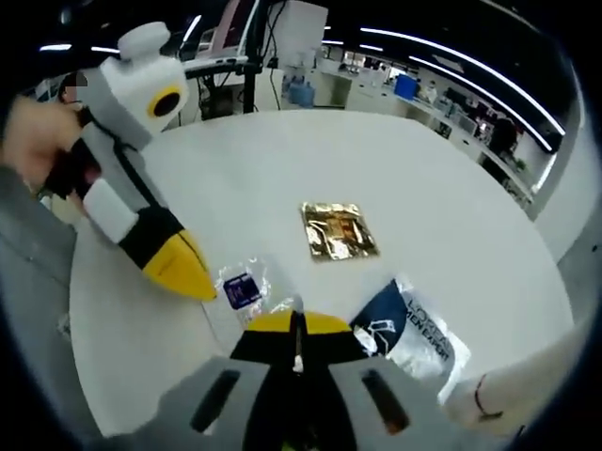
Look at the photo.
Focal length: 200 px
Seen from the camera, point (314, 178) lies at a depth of 232 millimetres.
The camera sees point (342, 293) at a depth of 137 millimetres.
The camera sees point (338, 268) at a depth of 152 millimetres.
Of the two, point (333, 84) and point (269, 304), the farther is point (333, 84).
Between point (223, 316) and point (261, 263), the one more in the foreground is point (223, 316).
